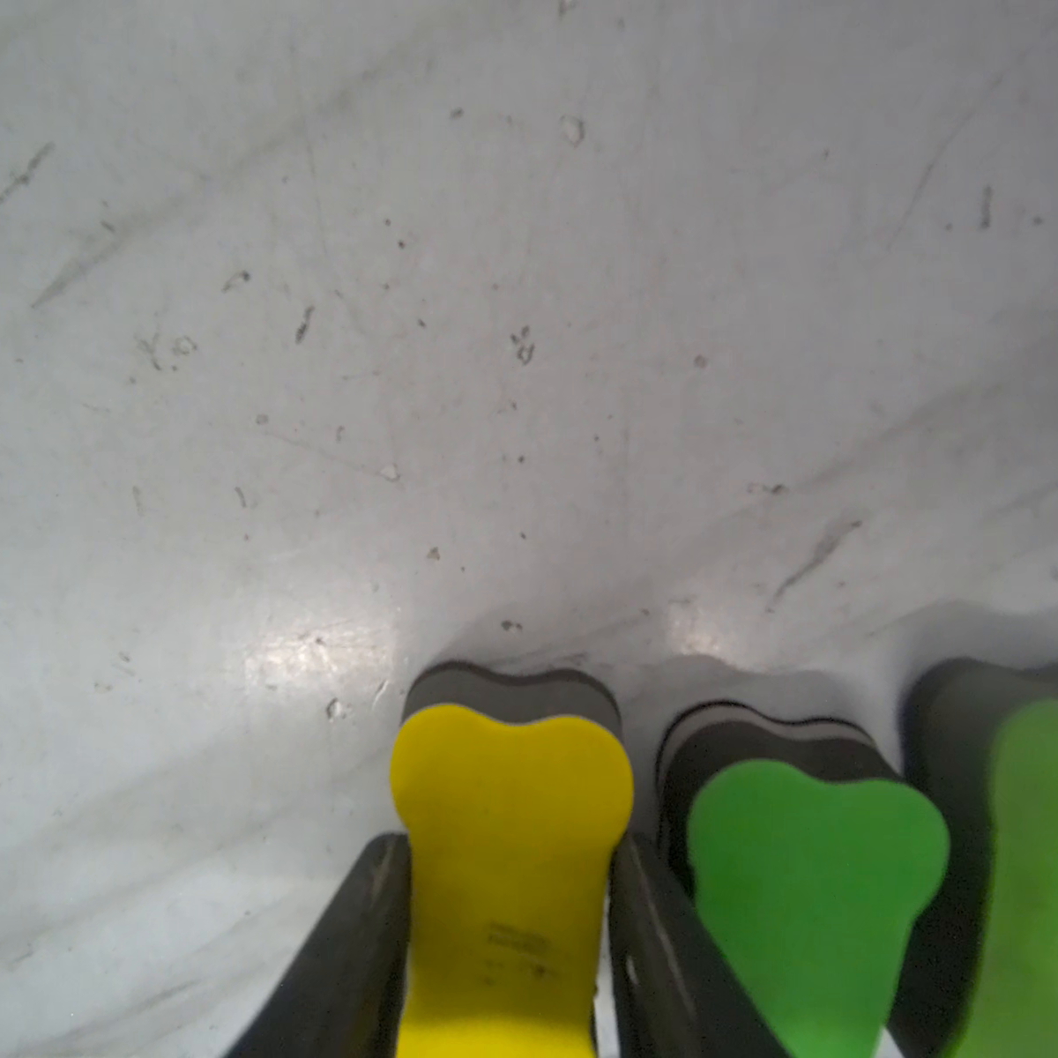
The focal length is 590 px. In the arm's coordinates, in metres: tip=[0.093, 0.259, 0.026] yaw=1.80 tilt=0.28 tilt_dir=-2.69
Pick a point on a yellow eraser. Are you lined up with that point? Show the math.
Yellow eraser: at (509, 796)
Going straight down, the gripper lands at: (512, 868)
Error right in the picture: about 0.000 m
Error up in the picture: about 0.016 m
Picture right, in the arm's axes = (cos(yaw), sin(yaw)) = (cos(1.80), sin(1.80)) = (-0.227, 0.974)
Picture up, in the arm's axes = (-sin(yaw), cos(yaw)) = (-0.974, -0.227)
Move = error right * picture right + error up * picture up = 0.000 * (-0.227, 0.974) + 0.016 * (-0.974, -0.227) = (-0.016, -0.004) m
New position = tip + move = (0.093, 0.259) + (-0.016, -0.004) = (0.077, 0.255) m
Distance to move = sqrt((-0.016)^2 + (-0.004)^2) = 0.016 m
Lined up (within 0.02 m)? 0.016 < 0.02, so yes
